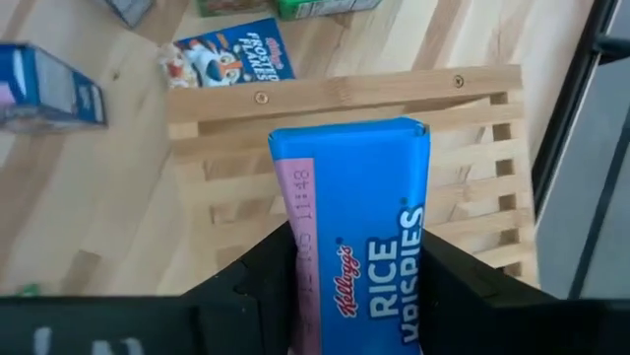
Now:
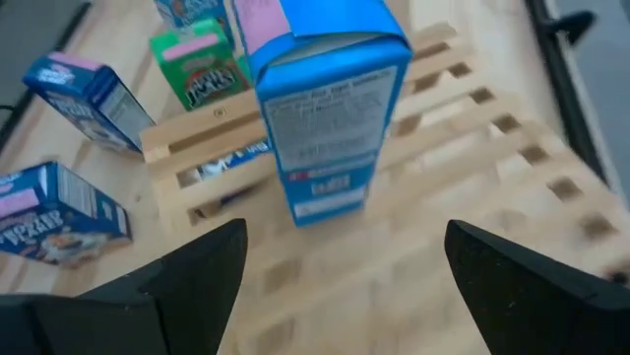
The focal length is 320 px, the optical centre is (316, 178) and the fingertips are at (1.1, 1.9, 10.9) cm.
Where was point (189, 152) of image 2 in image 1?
[220, 139]
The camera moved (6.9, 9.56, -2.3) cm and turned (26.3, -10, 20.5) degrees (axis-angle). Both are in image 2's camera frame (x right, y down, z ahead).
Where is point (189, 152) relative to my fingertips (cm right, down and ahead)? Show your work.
Match in image 1: (220, 139)
Lens distortion: small
Without the rotation = (220, 139) rotated by (-26.3, 10, -20.5) degrees = (293, 315)
Disparity in y = 315 - 152 = 163 px
Pixels from centre = 315 - 178 = 137 px
Depth = (focal length * move down - pixels from centre * move ahead) / disparity = (320 * 9.56 - 137 * (-2.3)) / 163 = (3059.2 - (-315.1)) / 163 = 3374.3 / 163 = 20.7 cm
Right of the camera = (x - centre x) * depth / focal length = (189 - 316) * 20.7 / 320 = -8.2 cm
Down from the camera = (y - centre y) * depth / focal length = (152 - 178) * 20.7 / 320 = -1.7 cm
From the fingertips = (right, down, depth) - fingertips = (-8.2, -1.7, 20.7) - (1.1, 1.9, 10.9) = (-9.3, -3.6, 9.8) cm
Is that point where the fingertips would close? no
